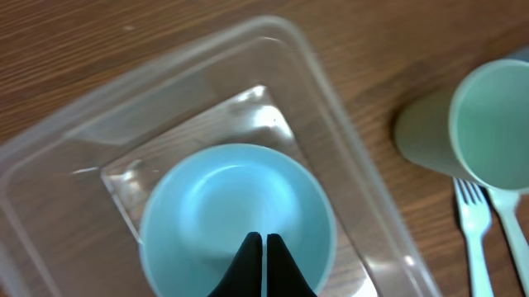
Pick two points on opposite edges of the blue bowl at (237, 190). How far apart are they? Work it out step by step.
True span ≈ 12.3 cm
Edges: (142, 222), (333, 216)
Apparent span = √((333 - 142)² + (222 - 216)²) = 191 px
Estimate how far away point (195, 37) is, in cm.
22.9
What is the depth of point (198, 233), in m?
0.212
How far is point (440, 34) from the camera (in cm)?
24.0
